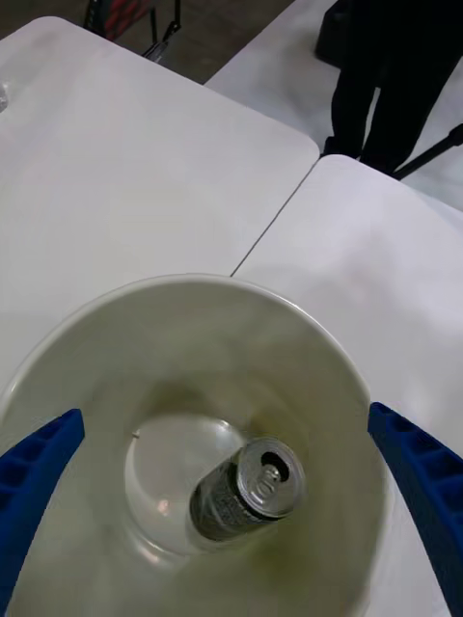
Check which of the green bin located at (317, 337) and the spot at (363, 570) is farther from the camera.
the green bin located at (317, 337)
What depth does the camera see the spot at (133, 144) at?
roughly 588 millimeters
Farther one, the spot at (23, 330) or the spot at (340, 451)?
the spot at (23, 330)
